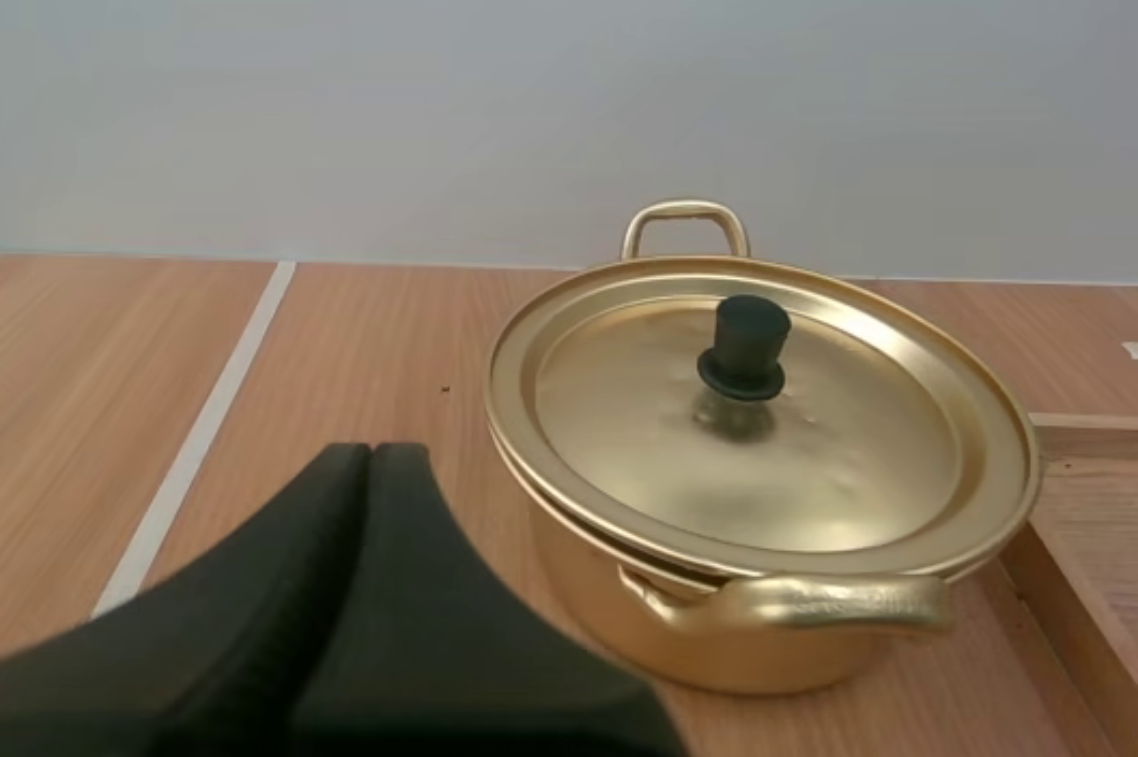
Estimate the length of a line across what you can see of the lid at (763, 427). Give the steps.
Physical size ≈ 16.8 cm
Opposite edges: (536, 299), (987, 554)
Size in pixels = √((987 − 536)² + (554 − 299)²) = 518 px
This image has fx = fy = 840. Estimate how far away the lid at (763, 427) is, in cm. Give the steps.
Depth = focal length × physical size ÷ size in pixels = 840 × 16.8 ÷ 518 = 27.2 cm
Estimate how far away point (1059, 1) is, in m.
0.392
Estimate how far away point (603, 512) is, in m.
0.227
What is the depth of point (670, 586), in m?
0.221
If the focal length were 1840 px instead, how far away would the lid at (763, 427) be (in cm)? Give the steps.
Depth = focal length × physical size ÷ size in pixels = 1840 × 16.8 ÷ 518 = 59.7 cm
